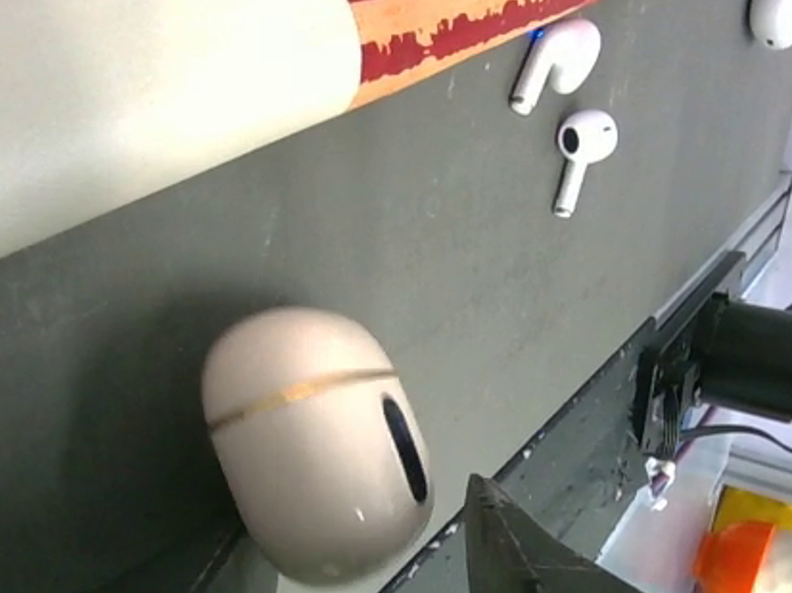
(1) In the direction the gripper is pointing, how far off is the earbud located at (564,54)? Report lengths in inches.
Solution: 4.4 inches
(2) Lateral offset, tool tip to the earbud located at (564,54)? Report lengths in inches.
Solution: 2.0 inches to the right
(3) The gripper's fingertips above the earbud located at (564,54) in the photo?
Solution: no
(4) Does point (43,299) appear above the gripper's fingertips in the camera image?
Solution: yes
